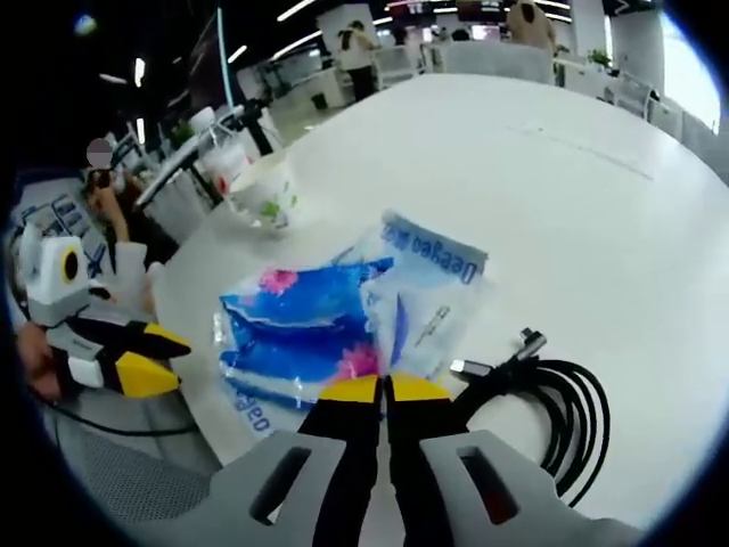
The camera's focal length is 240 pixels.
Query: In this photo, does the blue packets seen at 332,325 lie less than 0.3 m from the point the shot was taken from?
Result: Yes.
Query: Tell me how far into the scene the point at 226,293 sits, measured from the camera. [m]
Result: 0.238 m.
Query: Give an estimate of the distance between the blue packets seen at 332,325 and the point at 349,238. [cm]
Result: 10.3 cm.
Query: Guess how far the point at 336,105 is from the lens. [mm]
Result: 3325 mm.
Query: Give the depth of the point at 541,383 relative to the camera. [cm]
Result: 10.6 cm.
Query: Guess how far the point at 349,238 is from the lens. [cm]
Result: 23.5 cm.
